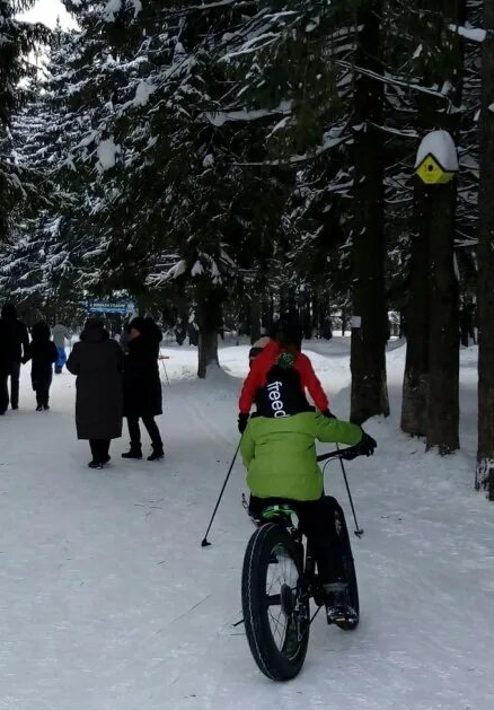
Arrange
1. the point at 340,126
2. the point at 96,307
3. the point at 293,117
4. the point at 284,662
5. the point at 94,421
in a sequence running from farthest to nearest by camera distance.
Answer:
1. the point at 96,307
2. the point at 340,126
3. the point at 94,421
4. the point at 293,117
5. the point at 284,662

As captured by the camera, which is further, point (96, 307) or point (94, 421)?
point (96, 307)

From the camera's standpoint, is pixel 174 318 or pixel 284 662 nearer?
pixel 284 662

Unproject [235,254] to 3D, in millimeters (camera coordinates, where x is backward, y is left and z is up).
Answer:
(-22407, 284, 2373)

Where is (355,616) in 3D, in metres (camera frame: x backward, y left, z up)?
(-6.00, -0.66, -1.59)

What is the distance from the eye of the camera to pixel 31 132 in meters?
47.5

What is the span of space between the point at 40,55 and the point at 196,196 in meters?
3.89

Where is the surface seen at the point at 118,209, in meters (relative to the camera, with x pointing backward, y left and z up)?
(-19.72, 2.67, 3.04)

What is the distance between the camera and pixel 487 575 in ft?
24.0

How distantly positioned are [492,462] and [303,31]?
453cm

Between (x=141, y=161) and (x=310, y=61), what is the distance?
971 centimetres

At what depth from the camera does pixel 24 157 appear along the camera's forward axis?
1682 inches

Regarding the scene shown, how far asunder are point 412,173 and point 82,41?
1129 cm

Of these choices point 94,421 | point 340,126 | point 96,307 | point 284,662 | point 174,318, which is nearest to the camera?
point 284,662

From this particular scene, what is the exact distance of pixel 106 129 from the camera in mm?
19286

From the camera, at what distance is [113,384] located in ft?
41.4

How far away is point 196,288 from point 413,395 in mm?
9449

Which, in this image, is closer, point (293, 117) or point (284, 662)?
point (284, 662)

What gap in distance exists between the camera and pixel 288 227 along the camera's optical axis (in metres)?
26.3

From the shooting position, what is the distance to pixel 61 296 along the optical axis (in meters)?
33.3

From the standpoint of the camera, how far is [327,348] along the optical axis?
48677 mm

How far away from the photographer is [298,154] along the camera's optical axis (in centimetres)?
1089

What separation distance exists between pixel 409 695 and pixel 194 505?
17.2 ft
